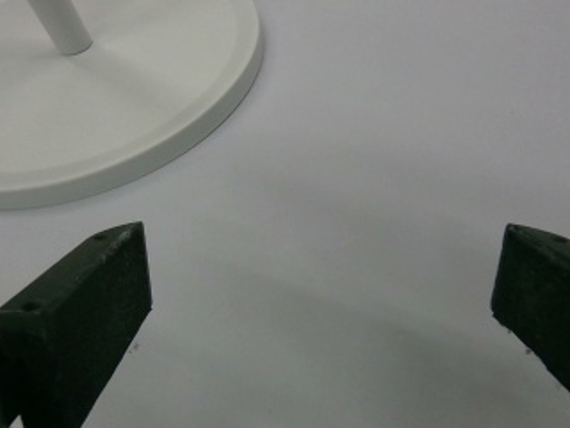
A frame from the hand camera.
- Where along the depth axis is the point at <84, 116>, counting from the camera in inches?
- approximately 7 inches
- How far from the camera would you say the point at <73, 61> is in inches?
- approximately 8 inches
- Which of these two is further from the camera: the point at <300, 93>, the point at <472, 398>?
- the point at <300, 93>
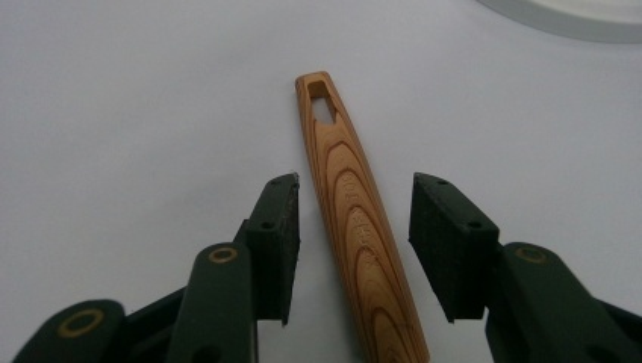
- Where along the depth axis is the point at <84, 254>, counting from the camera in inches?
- approximately 5 inches
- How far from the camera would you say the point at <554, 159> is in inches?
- approximately 5 inches
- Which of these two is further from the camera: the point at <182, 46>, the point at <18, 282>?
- the point at <182, 46>
